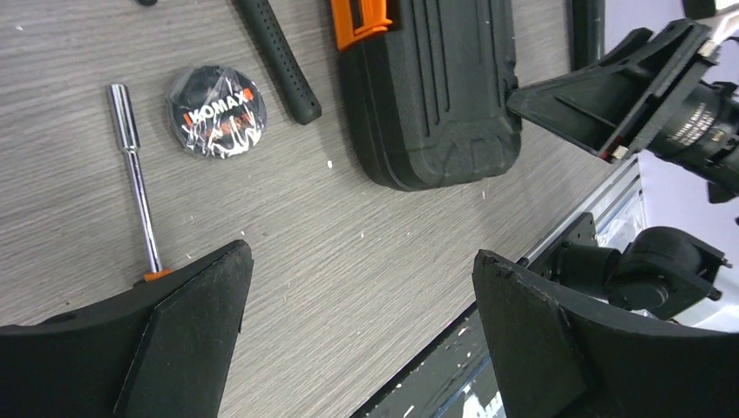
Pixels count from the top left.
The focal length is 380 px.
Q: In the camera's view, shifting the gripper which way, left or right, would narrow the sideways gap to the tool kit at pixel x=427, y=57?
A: Right.
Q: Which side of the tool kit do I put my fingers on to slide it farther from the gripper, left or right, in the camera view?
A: Left.
